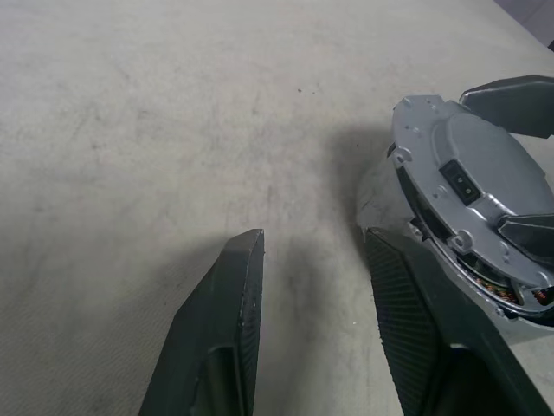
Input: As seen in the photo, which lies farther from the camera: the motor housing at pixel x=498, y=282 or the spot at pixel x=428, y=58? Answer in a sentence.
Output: Of the motor housing at pixel x=498, y=282 and the spot at pixel x=428, y=58, the one sitting further away is the spot at pixel x=428, y=58.
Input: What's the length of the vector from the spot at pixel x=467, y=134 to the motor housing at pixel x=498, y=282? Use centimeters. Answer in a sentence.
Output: The vector from the spot at pixel x=467, y=134 to the motor housing at pixel x=498, y=282 has a length of 5.4 cm.
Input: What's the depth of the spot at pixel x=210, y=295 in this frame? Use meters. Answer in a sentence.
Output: From where the picture was taken, the spot at pixel x=210, y=295 is about 0.069 m away.
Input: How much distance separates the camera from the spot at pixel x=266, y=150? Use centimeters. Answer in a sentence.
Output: The spot at pixel x=266, y=150 has a depth from the camera of 13.2 cm.
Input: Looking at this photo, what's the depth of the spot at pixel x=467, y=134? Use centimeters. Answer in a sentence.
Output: The spot at pixel x=467, y=134 lies at roughly 11.9 cm from the camera.
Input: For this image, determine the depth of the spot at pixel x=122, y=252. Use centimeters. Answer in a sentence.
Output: The spot at pixel x=122, y=252 sits 9.0 cm from the camera.
